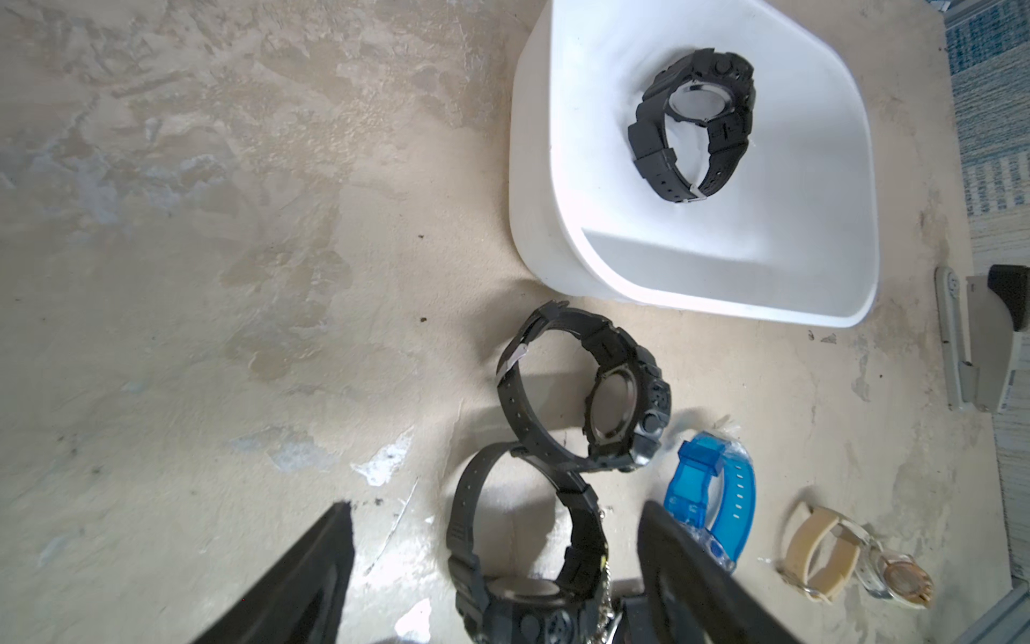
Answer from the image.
Edge to edge, the black watch seen at x=631, y=399 spans 7.8 cm.
The black watch seen at x=631, y=399 lies at roughly 16.8 cm from the camera.
The range from the camera to the blue watch seen at x=706, y=459 is 21.0 cm.
